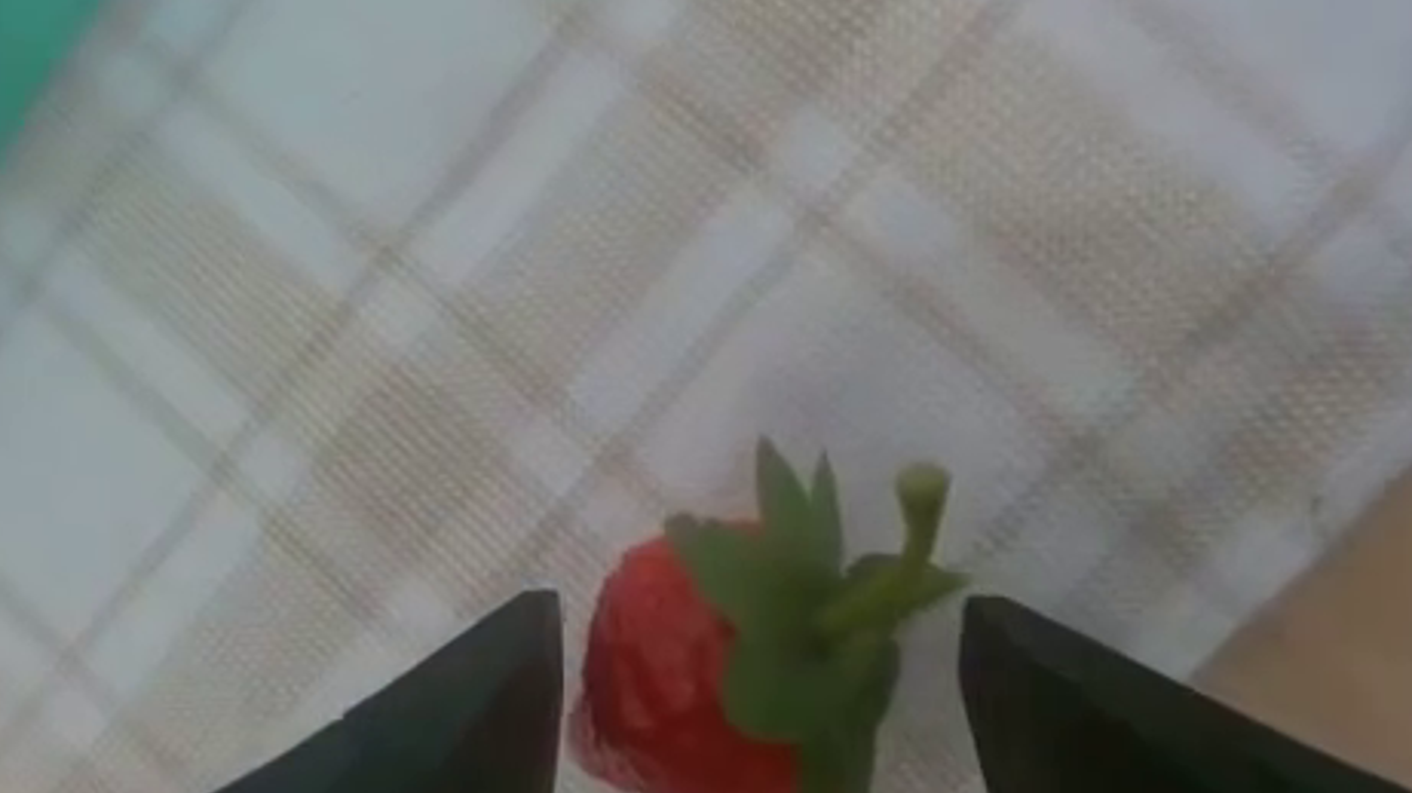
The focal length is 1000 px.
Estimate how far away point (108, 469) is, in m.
0.14
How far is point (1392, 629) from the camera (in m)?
0.11
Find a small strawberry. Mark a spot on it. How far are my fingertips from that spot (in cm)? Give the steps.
Where the fingertips would meet: pixel (777, 654), depth ≈ 10.9 cm
Small strawberry: pixel (733, 687), depth ≈ 10.2 cm
Ahead = object depth − fingertip depth = 10.2 − 10.9 = -0.7 cm
Right of the fingertips ≈ -0.5 cm
Down from the fingertips ≈ 0.2 cm
Total distance = √(ahead² + right² + down²) = √((-0.7)² + (-0.5)² + 0.2²) = 0.9 cm
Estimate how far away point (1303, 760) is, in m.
0.07
